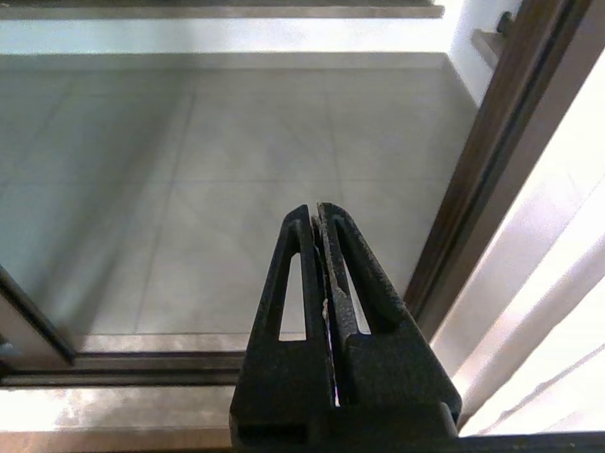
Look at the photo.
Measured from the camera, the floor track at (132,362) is 97 cm away.
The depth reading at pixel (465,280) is 61 cm.
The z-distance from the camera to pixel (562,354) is 45 cm.
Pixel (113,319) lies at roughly 105 cm from the camera.
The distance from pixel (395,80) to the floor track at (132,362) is 155 cm.
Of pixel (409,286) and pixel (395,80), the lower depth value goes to pixel (409,286).
